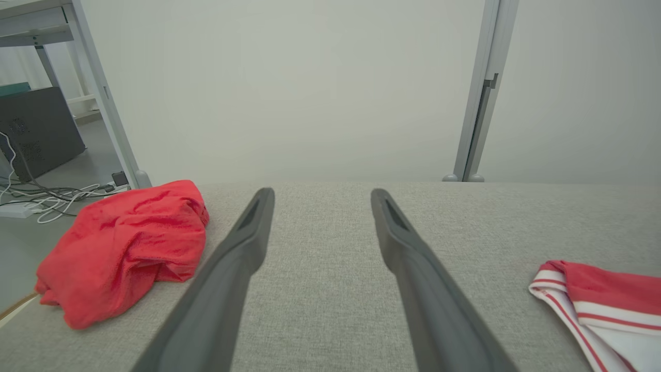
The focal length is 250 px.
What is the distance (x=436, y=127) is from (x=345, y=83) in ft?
0.849

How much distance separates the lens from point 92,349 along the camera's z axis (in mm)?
191

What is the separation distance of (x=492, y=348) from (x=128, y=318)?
282mm

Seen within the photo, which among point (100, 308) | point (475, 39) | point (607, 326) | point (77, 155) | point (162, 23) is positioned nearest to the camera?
point (607, 326)

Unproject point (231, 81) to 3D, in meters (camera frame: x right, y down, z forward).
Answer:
(-0.262, -0.254, 0.657)

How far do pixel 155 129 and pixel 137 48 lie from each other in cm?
22.3

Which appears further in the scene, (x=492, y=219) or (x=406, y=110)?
(x=406, y=110)

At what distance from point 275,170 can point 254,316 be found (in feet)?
1.907

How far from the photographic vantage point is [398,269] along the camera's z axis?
76 millimetres

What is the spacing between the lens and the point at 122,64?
0.664 metres

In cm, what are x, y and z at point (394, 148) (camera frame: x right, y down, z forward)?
(17.2, -8.3, 68.8)

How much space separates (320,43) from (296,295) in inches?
22.12

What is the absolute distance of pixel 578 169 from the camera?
653 millimetres

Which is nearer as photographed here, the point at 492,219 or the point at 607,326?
the point at 607,326

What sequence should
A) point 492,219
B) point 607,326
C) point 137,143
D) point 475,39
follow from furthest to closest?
point 137,143 → point 475,39 → point 492,219 → point 607,326

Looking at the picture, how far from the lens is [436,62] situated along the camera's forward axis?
585 millimetres

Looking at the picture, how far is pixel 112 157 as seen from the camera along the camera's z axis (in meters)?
1.577

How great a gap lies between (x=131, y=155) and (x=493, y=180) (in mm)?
1105

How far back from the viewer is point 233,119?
0.703m

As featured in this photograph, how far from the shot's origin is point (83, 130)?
2.242 meters

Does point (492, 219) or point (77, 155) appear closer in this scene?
point (492, 219)

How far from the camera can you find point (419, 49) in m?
0.577

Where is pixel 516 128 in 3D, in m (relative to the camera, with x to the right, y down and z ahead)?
(0.466, -0.127, 0.630)
